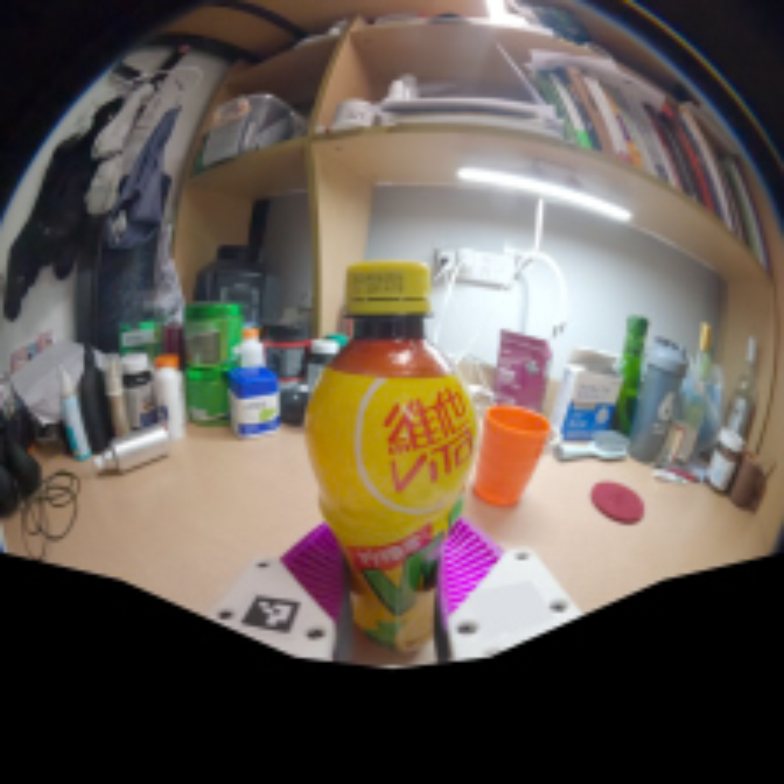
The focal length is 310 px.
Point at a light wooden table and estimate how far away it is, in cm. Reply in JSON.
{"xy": [194, 526], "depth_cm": 21.0}
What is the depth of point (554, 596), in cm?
6.5
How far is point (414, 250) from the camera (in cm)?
71.2
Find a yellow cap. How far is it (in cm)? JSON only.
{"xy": [386, 288], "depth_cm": 7.9}
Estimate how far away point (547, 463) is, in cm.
40.0
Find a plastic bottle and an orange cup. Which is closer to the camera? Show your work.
Plastic bottle: pixel (397, 474), depth: about 7.7 cm
Orange cup: pixel (512, 453), depth: about 27.9 cm
Comparison: 7.7 < 27.9
Closer to the camera: plastic bottle
